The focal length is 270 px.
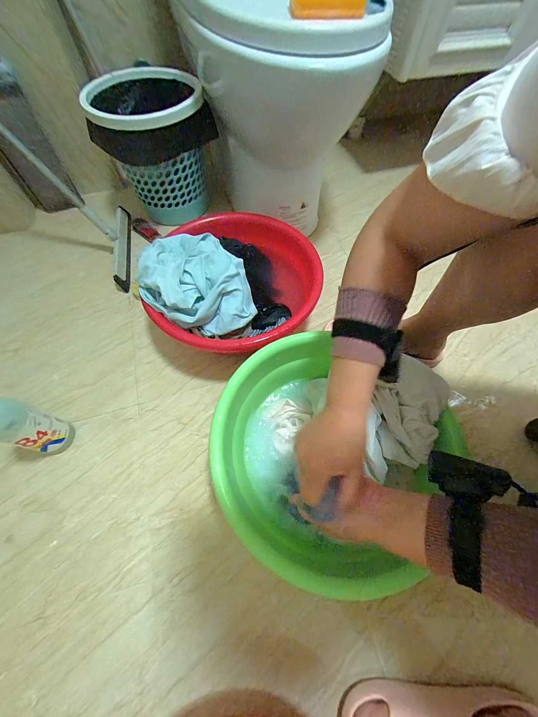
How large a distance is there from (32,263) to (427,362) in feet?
3.274

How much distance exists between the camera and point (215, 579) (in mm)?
428

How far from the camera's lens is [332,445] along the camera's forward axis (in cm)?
31.6

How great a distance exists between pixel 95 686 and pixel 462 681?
1.652 feet

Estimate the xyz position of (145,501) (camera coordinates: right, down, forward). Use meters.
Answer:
(-0.216, 0.251, 0.478)

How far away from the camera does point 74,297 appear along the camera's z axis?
2.228 feet

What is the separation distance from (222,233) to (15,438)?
54.5 cm

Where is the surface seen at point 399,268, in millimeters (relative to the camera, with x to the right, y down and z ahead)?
(140, -97, 293)

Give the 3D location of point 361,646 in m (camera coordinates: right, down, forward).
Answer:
(0.136, 0.424, 0.402)

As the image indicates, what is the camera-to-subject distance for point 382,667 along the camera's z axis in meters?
0.388

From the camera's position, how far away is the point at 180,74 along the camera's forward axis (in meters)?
0.644

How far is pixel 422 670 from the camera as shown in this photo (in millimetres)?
386

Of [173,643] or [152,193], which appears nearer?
[173,643]

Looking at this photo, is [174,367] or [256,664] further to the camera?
[174,367]

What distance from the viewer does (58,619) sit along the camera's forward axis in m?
0.403

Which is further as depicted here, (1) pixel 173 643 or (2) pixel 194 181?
(2) pixel 194 181

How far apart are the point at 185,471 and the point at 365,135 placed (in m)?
0.969

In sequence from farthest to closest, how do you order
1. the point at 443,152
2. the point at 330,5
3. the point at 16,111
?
the point at 16,111 → the point at 330,5 → the point at 443,152

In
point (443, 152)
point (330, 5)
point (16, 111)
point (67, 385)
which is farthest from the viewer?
point (16, 111)

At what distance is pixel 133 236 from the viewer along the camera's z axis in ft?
2.487

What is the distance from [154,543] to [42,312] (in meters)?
0.585

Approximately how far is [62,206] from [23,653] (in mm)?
991

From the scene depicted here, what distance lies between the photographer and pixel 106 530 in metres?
0.456
